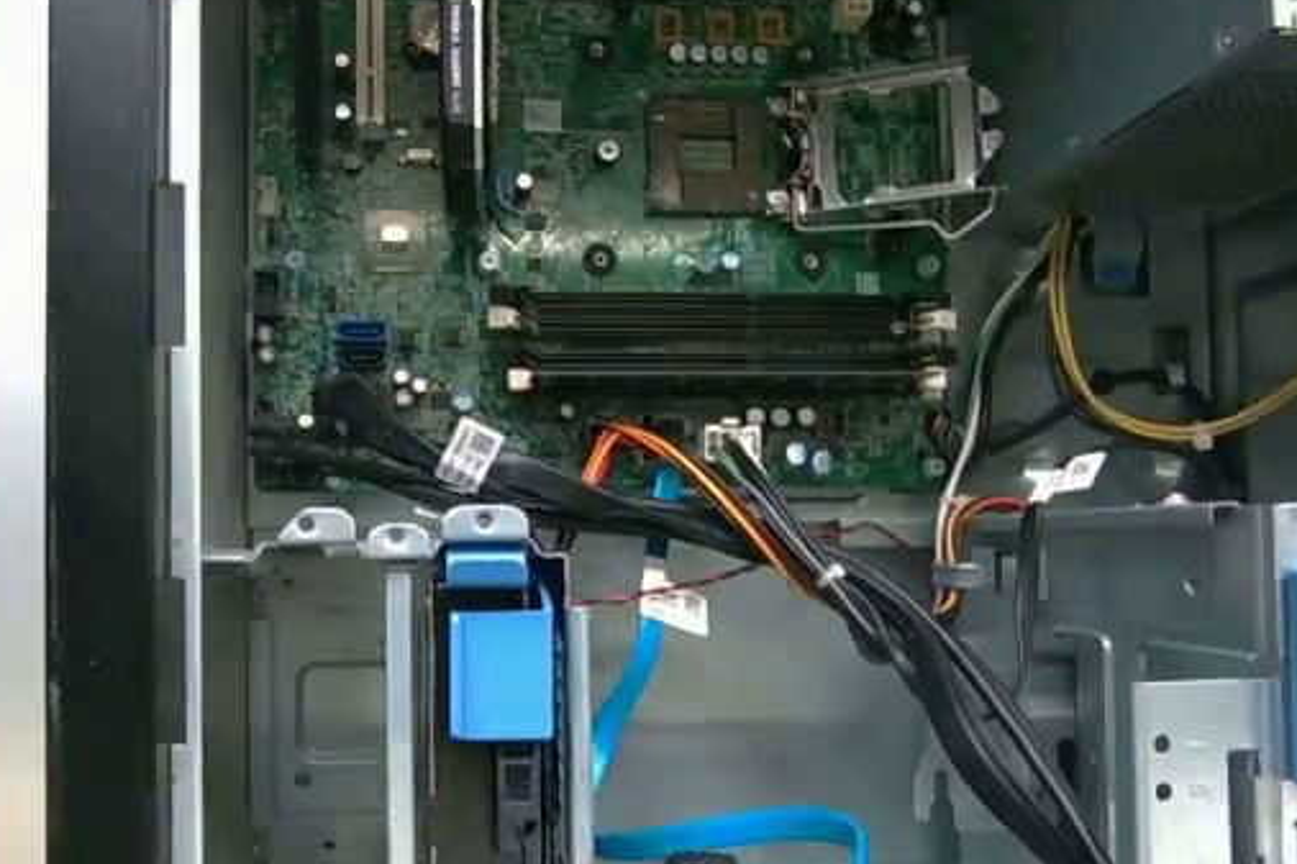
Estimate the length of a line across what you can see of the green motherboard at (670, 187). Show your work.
Actual span ≈ 21.7 cm
Endpoints: (257, 187), (898, 187)
Span in pixels = 898 − 257 = 641 px
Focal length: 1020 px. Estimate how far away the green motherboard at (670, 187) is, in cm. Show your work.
Distance = focal length × actual span / span in pixels = 1020 × 21.7 / 641 = 34.5 cm
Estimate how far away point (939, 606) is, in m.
0.34
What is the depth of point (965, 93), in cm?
34.0
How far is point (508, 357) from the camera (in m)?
0.35
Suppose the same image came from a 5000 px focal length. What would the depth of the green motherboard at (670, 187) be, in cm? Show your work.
Distance = focal length × actual span / span in pixels = 5000 × 21.7 / 641 = 169.3 cm
